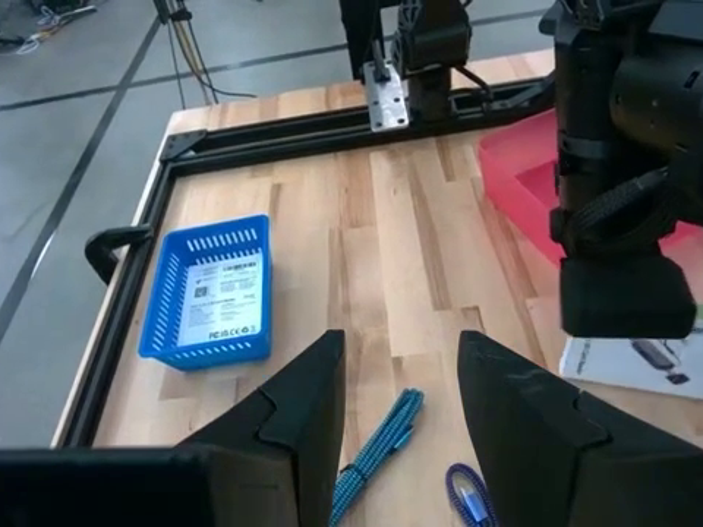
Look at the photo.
**Estimate the real-world distance between the blue basket at pixel column 211, row 290 and the surface at column 593, row 174.
A: 21.6 centimetres B: 65.2 centimetres C: 37.5 centimetres**
C

**I want the one farther from the camera, the surface at column 243, row 43 or the blue basket at pixel column 211, row 290.
A: the blue basket at pixel column 211, row 290 B: the surface at column 243, row 43**
B

**Find the depth of the surface at column 605, row 297.
A: 11.1 centimetres B: 16.6 centimetres C: 24.9 centimetres D: 7.5 centimetres**
C

